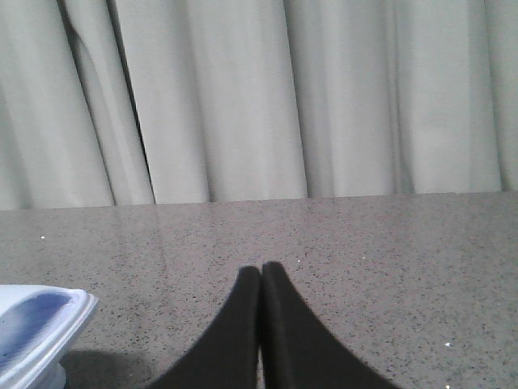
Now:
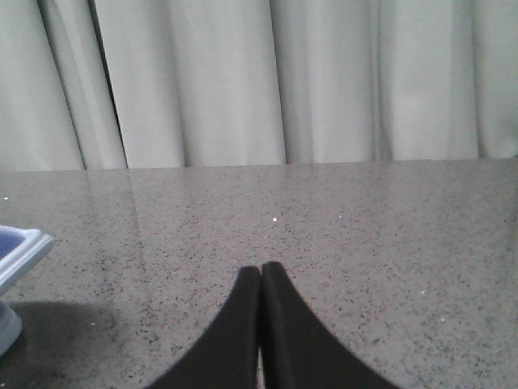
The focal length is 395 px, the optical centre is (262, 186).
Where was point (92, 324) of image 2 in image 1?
[130, 375]
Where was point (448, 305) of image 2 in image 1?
[473, 359]
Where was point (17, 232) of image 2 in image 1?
[64, 292]
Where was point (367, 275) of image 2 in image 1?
[392, 324]
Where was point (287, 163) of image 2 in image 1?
[309, 197]
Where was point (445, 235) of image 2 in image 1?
[469, 279]
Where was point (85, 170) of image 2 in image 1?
[115, 206]
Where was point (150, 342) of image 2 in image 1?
out of view
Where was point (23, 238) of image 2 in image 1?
[69, 298]
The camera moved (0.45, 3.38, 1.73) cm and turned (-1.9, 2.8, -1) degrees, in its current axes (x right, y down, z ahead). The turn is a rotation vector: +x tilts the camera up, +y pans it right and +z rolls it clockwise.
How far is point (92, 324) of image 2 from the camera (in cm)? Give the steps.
Same point in image 1: (130, 375)
Lens distortion: small
With the camera's turn undone = (130, 375) rotated by (1.9, -2.8, 1) degrees = (107, 360)
Shift in y = 360 - 324 = 36 px
Pixels from centre = 360 - 186 = 174 px
Depth = (focal length * move down - pixels from centre * move ahead) / shift = (395 * 3.38 - 174 * 1.73) / 36 = (1335.1 - 301.02) / 36 = 1034.08 / 36 = 28.7 cm
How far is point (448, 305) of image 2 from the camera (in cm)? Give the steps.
Same point in image 1: (473, 359)
Lens distortion: small
With the camera's turn undone = (473, 359) rotated by (1.9, -2.8, 1) degrees = (443, 343)
Shift in y = 343 - 305 = 38 px
Pixels from centre = 343 - 186 = 157 px
Depth = (focal length * move down - pixels from centre * move ahead) / shift = (395 * 3.38 - 157 * 1.73) / 38 = (1335.1 - 271.61) / 38 = 1063.49 / 38 = 28.0 cm
